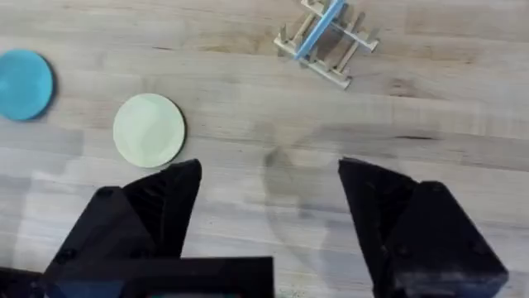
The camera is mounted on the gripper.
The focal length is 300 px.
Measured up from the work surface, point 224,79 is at 0.0 inches.
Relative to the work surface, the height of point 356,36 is 0.6 inches.
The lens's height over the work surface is 18.0 inches.
